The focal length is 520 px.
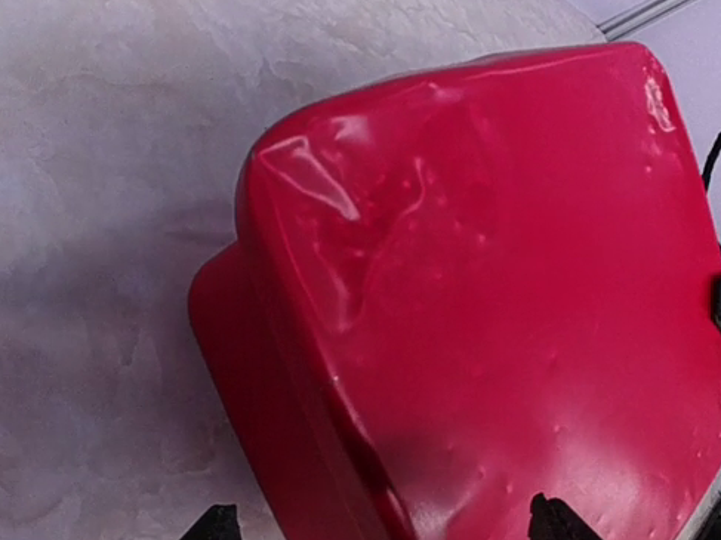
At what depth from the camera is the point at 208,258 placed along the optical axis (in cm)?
19.0

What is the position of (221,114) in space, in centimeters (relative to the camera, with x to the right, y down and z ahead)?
(-6.0, -6.6, 21.2)

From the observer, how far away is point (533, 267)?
0.12 m

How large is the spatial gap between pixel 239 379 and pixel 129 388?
3.8 cm

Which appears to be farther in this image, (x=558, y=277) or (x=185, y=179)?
(x=185, y=179)

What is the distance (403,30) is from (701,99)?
24.59 inches

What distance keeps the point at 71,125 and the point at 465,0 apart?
0.36 m

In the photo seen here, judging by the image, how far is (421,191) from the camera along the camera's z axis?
0.11 metres

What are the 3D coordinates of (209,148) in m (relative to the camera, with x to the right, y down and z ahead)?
(-0.062, -0.049, 0.204)

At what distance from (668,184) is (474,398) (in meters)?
0.12

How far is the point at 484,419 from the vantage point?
112 millimetres

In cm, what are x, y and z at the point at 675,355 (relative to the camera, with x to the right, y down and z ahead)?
(11.0, 3.0, 15.8)

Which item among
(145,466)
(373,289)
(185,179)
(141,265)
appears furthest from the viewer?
(185,179)

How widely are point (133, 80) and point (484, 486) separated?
0.19m

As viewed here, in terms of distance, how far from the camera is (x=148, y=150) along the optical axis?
0.609 ft

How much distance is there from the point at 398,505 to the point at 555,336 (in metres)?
0.06

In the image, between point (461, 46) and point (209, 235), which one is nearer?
point (209, 235)

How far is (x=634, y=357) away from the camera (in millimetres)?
144

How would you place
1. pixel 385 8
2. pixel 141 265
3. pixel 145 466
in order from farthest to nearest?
1. pixel 385 8
2. pixel 141 265
3. pixel 145 466

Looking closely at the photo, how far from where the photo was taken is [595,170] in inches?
5.60

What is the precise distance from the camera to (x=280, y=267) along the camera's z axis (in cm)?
9.5

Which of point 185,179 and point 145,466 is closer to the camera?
point 145,466

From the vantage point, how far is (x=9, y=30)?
0.513 ft
